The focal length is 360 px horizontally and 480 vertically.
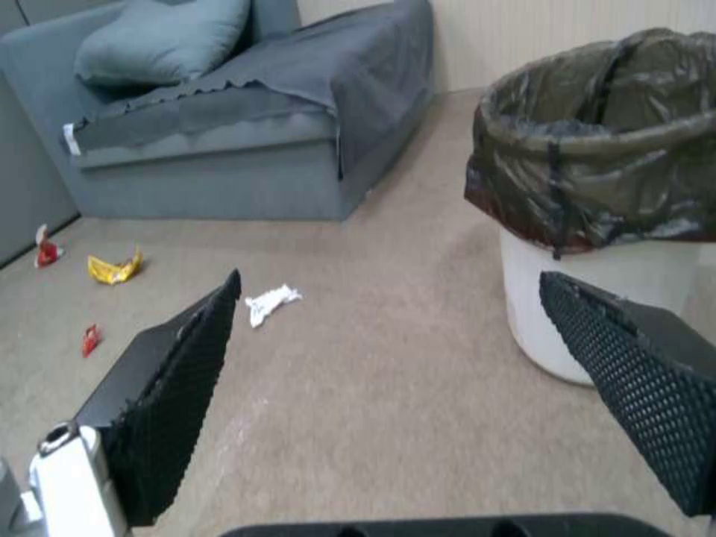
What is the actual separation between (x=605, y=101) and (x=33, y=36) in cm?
188.5

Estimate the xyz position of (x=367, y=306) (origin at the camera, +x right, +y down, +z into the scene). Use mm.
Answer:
(21, 46, 703)

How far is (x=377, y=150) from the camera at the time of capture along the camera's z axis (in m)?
1.065

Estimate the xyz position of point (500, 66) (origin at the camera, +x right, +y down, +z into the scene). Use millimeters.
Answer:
(543, -589, 1382)

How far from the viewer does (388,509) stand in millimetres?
429

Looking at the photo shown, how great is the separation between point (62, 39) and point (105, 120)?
51.8 centimetres

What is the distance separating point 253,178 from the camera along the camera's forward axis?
106.1cm

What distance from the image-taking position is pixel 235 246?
103.2cm

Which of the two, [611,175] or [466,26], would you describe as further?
[466,26]

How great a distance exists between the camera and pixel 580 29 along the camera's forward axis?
122.5 cm

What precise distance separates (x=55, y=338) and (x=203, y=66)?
819mm

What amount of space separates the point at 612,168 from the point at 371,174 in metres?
0.773

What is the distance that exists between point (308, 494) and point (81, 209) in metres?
1.734

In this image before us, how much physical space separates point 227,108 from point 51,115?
1.037 meters

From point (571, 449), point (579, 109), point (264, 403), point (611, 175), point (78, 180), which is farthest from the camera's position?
point (78, 180)

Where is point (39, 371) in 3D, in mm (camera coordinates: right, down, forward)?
(-743, 170, 856)

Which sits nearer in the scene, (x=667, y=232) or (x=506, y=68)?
(x=667, y=232)

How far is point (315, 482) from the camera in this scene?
1.535 ft

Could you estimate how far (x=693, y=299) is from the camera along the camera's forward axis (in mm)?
510

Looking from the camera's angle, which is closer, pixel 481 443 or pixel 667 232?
pixel 667 232

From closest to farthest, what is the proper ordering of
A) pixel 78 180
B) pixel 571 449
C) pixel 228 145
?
1. pixel 571 449
2. pixel 228 145
3. pixel 78 180

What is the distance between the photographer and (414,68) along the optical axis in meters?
1.159

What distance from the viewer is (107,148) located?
1294mm
